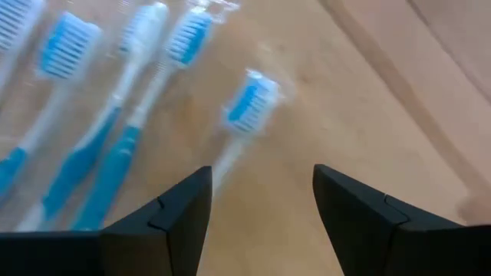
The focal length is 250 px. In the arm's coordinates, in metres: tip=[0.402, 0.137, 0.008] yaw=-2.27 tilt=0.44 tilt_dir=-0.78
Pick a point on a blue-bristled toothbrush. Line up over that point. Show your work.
Blue-bristled toothbrush: at (21, 11)
Where the gripper would land: (263, 174)
Error right in the picture ≈ -0.112 m
Error up in the picture ≈ 0.074 m
Picture right, in the arm's axes = (cos(yaw), sin(yaw)) = (cos(-2.27), sin(-2.27)) = (-0.644, -0.765)
Picture up, in the arm's axes = (-sin(yaw), cos(yaw)) = (0.765, -0.644)
Move = error right · picture right + error up · picture up = -0.112 · (-0.644, -0.765) + 0.074 · (0.765, -0.644) = (0.129, 0.038) m
Goal = tip + move = (0.402, 0.137) + (0.129, 0.038) = (0.531, 0.175) m
Length of the move = √(0.129² + 0.038²) = 0.134 m
Lined up before moving (within 0.02 m)? 0.134 ≥ 0.02, so no
